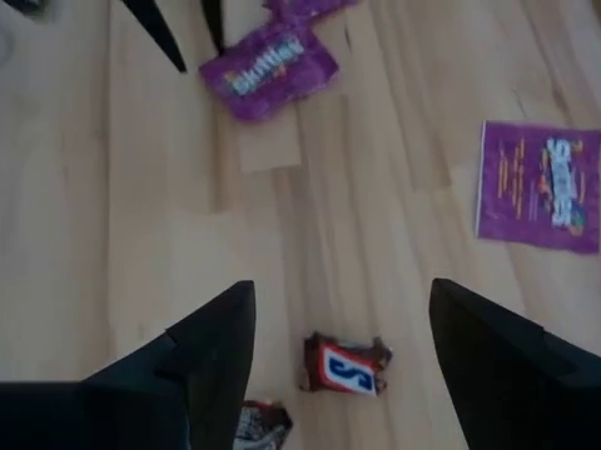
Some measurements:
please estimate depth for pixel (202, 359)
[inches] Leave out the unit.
2.6

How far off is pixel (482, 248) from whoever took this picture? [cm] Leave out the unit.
25.7

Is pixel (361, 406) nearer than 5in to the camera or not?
No

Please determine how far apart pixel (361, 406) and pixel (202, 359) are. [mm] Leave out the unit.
191

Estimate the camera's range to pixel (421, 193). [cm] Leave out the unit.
26.9

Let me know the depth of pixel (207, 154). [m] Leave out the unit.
0.285

